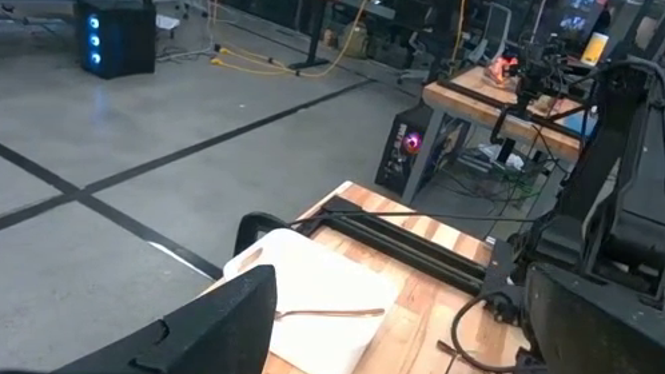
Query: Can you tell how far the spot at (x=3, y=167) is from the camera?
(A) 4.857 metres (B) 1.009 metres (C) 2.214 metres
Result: (C)
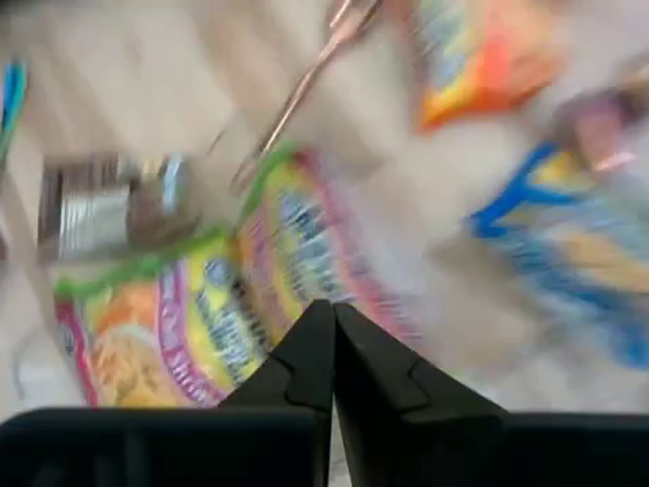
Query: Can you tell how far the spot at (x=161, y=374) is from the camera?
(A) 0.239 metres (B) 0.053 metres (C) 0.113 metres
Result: (A)
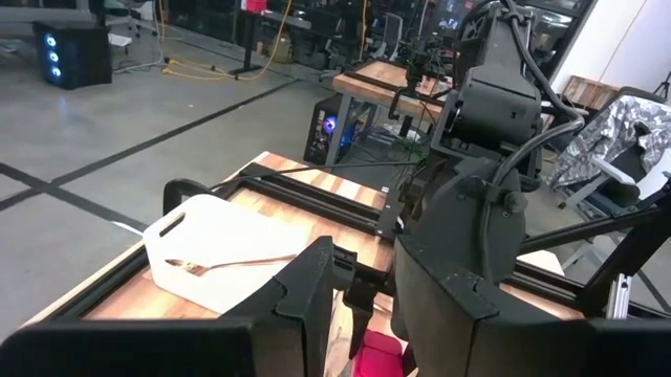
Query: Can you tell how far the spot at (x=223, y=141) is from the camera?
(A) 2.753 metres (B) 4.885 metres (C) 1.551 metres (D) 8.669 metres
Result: (A)
